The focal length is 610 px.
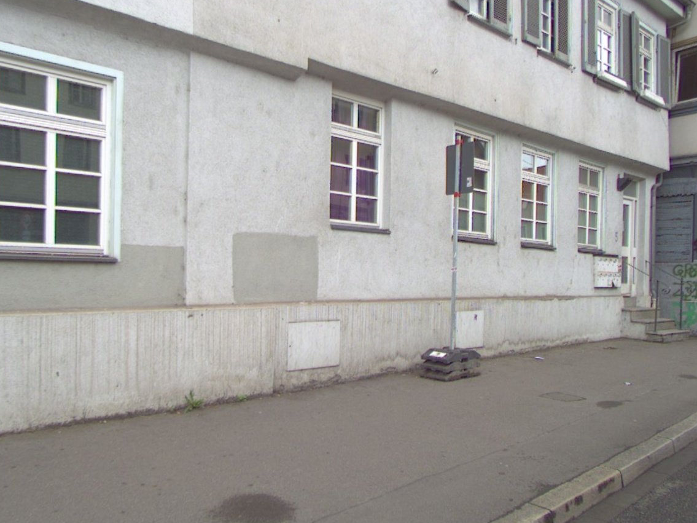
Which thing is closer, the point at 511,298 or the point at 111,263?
the point at 111,263

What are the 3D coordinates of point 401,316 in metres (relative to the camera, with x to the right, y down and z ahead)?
(0.67, 0.70, 8.11)

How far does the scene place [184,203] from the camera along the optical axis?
19.4 ft

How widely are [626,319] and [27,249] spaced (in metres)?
11.9

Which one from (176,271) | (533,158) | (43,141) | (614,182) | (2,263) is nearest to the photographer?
(2,263)

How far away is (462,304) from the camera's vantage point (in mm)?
9079

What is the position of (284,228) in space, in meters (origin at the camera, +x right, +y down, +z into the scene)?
(-0.73, -0.35, 6.80)

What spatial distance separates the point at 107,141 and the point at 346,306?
10.8ft

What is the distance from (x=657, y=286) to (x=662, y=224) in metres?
1.75

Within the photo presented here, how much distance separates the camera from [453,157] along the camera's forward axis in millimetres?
8240

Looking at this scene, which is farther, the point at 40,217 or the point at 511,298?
the point at 511,298

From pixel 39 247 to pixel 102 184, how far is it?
0.82 meters

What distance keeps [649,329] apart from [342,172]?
8266 mm

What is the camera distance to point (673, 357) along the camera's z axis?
10.3 meters

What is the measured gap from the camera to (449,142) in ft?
29.7

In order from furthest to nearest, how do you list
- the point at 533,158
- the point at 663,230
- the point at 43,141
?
the point at 663,230
the point at 533,158
the point at 43,141

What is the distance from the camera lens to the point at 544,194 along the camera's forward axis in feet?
37.8

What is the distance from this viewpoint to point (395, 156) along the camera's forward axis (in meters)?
8.16

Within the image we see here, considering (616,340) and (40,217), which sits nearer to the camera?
(40,217)

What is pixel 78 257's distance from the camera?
16.7ft

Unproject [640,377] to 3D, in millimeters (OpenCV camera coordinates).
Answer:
(3799, 1468, 8443)

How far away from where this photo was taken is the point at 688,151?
14730mm

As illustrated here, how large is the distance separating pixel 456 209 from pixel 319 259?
2.61m
